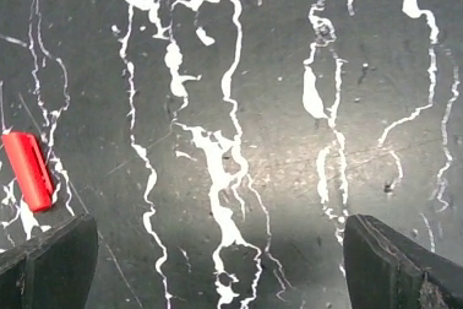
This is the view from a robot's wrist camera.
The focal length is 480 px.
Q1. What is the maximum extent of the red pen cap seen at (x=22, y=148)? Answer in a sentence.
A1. I'd say 0.041 m.

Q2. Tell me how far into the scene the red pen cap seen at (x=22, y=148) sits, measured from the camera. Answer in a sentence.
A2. Its depth is about 0.240 m.

